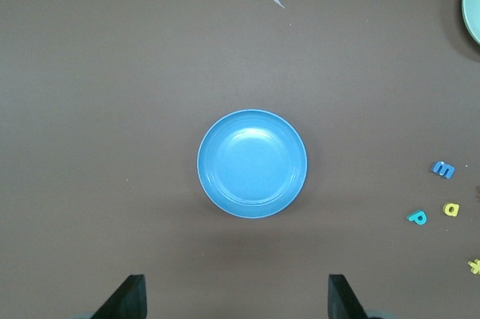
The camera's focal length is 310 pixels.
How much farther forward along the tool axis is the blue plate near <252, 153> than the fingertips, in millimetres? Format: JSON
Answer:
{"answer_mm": 415}
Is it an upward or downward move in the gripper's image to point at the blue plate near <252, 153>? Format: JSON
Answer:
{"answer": "up"}
